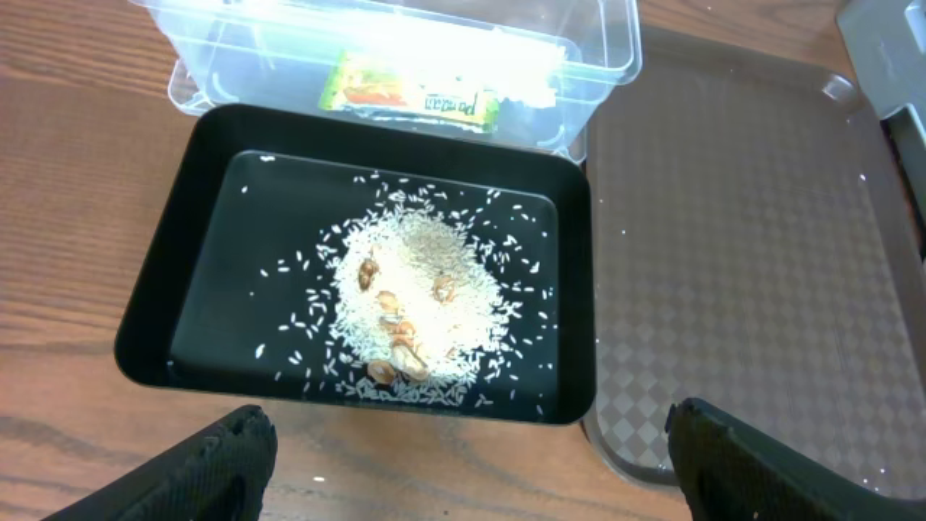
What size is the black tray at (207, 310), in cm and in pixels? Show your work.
Physical size ≈ 27.2 cm
Edges: (154, 241), (590, 285)
Size in the image = sqrt((590 - 154)^2 + (285 - 241)^2) = 438 px
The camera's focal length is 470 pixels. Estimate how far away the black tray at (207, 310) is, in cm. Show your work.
Distance = focal length * physical size / size in the image = 470 * 27.2 / 438 = 29.2 cm
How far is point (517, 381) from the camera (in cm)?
31.5
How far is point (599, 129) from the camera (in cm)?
40.9
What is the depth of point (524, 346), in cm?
32.4
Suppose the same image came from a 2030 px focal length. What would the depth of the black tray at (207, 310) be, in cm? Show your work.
Distance = focal length * physical size / size in the image = 2030 * 27.2 / 438 = 126.1 cm
